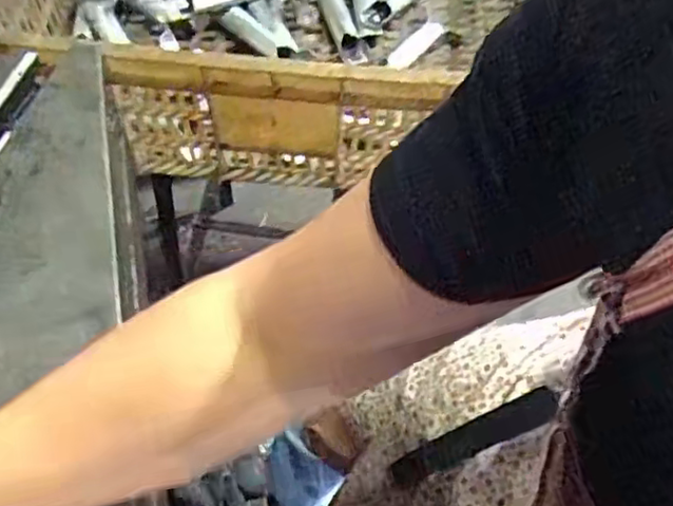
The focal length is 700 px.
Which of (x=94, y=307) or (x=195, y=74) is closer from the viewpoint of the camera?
(x=94, y=307)

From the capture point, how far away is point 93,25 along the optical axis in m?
0.806

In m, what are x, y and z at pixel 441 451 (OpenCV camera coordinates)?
(0.080, 0.153, 0.531)

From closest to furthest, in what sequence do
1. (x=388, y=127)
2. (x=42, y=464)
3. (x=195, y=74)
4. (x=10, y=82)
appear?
(x=42, y=464), (x=10, y=82), (x=195, y=74), (x=388, y=127)

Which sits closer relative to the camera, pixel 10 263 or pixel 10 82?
pixel 10 263

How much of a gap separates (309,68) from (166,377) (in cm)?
35.4

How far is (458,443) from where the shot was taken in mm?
515

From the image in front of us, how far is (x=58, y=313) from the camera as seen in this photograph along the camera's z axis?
0.454 metres

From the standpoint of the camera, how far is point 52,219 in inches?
19.40

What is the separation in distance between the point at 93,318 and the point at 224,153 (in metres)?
0.303

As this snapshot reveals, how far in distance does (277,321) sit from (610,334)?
0.439 ft

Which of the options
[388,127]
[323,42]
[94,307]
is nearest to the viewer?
[94,307]

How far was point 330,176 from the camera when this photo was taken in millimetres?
734

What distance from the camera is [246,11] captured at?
2.684 ft

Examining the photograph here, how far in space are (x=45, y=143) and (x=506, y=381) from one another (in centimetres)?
39.0

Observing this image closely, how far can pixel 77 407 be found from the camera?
1.018 ft

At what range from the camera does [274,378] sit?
30.5 cm

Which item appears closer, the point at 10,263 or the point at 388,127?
the point at 10,263

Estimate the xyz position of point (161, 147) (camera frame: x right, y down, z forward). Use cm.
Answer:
(-17.9, -10.7, 71.1)

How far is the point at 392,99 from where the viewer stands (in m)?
0.617

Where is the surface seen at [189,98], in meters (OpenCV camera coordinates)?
(-0.135, -0.140, 0.641)

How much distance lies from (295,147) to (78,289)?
297 mm

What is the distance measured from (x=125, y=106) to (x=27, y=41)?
0.097 m
